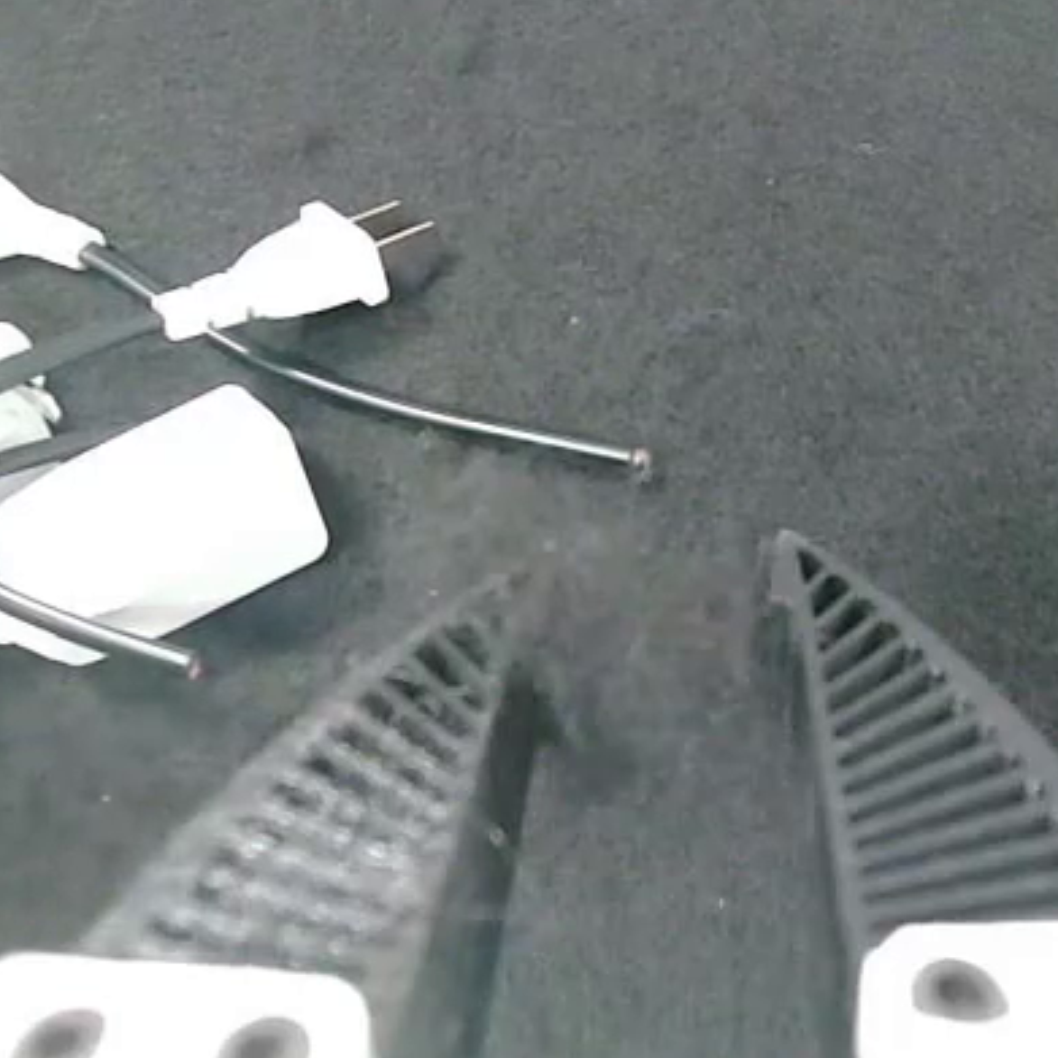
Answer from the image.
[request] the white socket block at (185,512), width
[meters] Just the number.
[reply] 0.03
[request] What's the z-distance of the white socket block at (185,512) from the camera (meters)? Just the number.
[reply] 0.20
